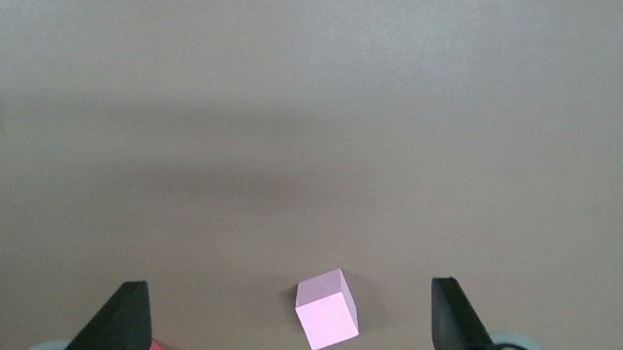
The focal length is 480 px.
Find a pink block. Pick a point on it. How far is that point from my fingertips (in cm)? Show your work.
Where the fingertips would meet: pixel (292, 285), depth ~ 16.4 cm
Pink block: pixel (325, 301), depth ~ 56.6 cm
Ahead = object depth - fingertip depth = 56.6 - 16.4 = 40.2 cm
Right of the fingertips ~ 1.2 cm
Down from the fingertips ~ 16.6 cm
Distance = sqrt(ahead**2 + right**2 + down**2) = sqrt(40.2**2 + 1.2**2 + 16.6**2) = 43.5 cm
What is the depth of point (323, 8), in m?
0.587
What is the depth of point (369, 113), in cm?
60.2
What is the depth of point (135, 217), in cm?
62.0
